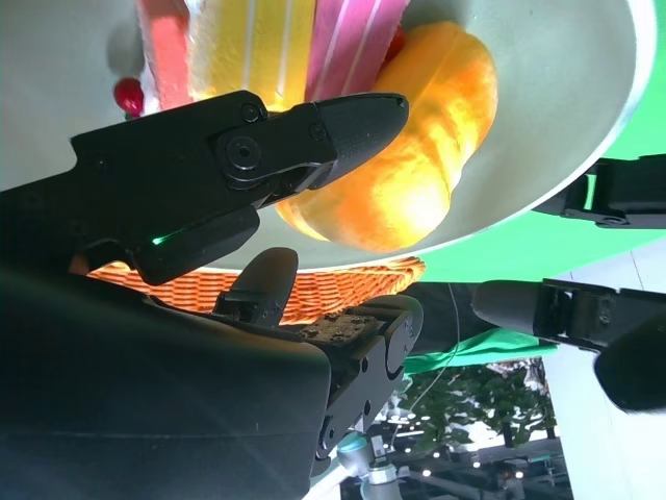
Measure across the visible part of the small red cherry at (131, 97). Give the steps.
Real size ~ 1.1 cm
Opposite edges: (114, 97), (143, 97)
Size in pixels = 143 - 114 = 29 px
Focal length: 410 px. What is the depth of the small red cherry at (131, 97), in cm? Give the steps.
Depth = focal length * real size / size in pixels = 410 * 1.1 / 29 = 15.6 cm
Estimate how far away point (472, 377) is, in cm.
363.2
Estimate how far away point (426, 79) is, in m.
0.133
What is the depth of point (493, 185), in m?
0.194
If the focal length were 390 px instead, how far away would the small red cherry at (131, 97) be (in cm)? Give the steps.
Depth = focal length * real size / size in pixels = 390 * 1.1 / 29 = 14.8 cm
